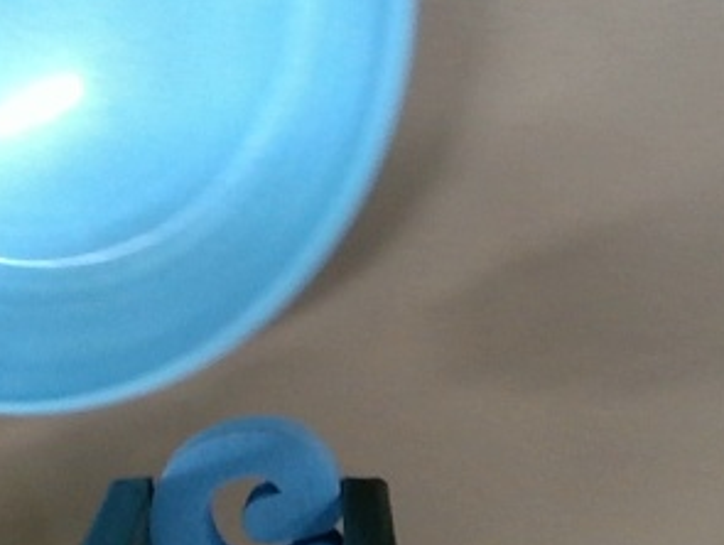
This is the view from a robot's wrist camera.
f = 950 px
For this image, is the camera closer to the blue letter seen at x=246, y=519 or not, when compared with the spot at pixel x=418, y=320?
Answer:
Yes.
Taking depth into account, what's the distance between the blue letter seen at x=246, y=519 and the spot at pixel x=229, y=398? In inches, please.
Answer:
Approximately 3.8 inches.
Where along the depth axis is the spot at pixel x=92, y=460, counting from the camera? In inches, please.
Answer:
Approximately 10.2 inches.
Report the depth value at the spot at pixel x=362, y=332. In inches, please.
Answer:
Approximately 9.3 inches.
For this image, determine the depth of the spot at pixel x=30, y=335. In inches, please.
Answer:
Approximately 9.3 inches.
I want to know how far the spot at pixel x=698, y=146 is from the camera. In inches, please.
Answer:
Approximately 8.5 inches.
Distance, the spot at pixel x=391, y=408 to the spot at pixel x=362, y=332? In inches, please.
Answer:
Approximately 0.8 inches.
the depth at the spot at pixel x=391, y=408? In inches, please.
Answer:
Approximately 9.5 inches.
